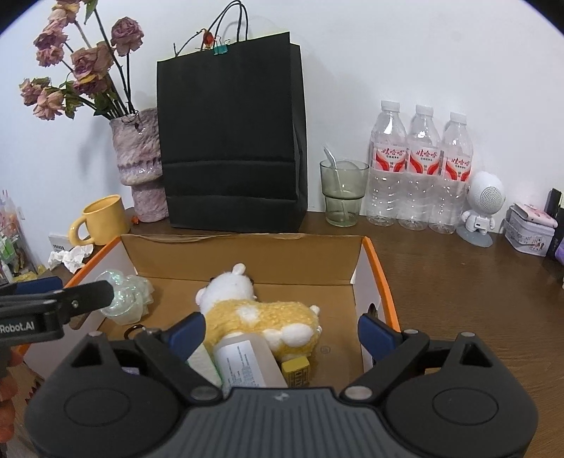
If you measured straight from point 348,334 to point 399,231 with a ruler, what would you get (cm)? 27
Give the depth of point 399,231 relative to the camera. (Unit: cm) 44
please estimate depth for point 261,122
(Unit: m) 0.35
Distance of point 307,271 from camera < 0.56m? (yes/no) yes
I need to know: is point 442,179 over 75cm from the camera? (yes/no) no
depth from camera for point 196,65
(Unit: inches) 13
